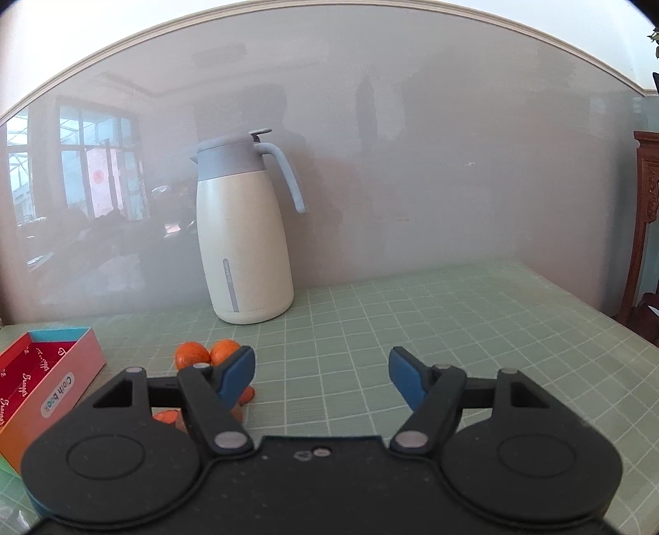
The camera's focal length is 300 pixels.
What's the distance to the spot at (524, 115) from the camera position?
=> 46.8cm
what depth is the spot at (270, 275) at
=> 41.7cm
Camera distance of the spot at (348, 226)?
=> 51.6cm
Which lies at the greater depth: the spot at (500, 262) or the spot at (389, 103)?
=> The spot at (500, 262)
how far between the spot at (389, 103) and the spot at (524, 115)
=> 30.9cm
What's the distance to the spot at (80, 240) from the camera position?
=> 47.8cm
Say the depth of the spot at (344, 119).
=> 46.0cm
